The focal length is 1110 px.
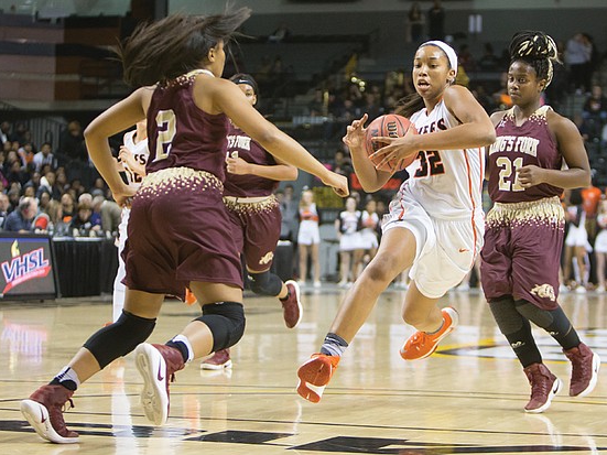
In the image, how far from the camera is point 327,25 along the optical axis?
32088 mm

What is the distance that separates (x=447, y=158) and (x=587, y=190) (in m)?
15.0

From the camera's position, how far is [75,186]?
2049 cm

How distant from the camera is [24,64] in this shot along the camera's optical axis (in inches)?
1089

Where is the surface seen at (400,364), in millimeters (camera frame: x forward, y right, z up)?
(8296, 725, -1022)

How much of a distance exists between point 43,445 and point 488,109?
2031cm

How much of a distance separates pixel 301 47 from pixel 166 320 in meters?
19.6

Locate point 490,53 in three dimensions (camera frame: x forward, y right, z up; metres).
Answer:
(27.85, 4.71, 4.38)

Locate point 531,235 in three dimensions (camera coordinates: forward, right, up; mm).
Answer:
(6297, 1297, -44)

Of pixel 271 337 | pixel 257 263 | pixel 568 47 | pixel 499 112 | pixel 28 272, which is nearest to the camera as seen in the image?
pixel 499 112

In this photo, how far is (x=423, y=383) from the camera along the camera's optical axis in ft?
23.3

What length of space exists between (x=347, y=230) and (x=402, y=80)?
687 centimetres

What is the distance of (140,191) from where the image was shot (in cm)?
483

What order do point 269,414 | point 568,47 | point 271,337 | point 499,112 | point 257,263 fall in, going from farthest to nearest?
point 568,47
point 271,337
point 257,263
point 499,112
point 269,414

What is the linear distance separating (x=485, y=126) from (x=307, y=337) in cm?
505

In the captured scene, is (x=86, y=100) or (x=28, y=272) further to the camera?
(x=86, y=100)

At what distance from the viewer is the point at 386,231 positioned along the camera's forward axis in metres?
5.99

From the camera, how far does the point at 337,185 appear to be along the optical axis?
493 centimetres

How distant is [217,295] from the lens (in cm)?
473

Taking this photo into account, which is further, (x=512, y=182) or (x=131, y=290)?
(x=512, y=182)

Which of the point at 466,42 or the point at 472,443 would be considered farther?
the point at 466,42

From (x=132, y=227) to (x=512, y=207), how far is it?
257 cm

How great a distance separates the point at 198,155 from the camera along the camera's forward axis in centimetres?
478
